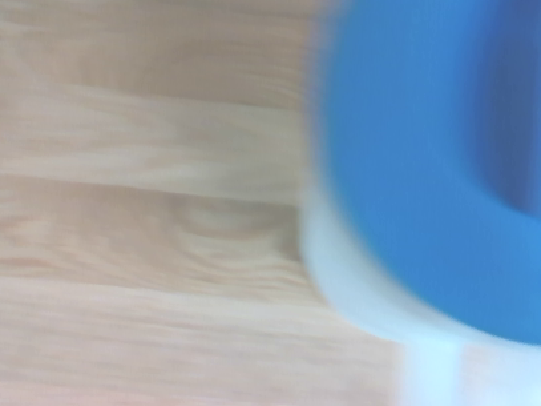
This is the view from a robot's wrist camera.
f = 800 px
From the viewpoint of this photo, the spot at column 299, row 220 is 42.0 cm away.
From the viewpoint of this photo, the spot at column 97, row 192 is 42.3 cm away.
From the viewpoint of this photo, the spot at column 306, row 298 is 41.4 cm away.
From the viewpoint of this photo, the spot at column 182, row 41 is 43.6 cm away.
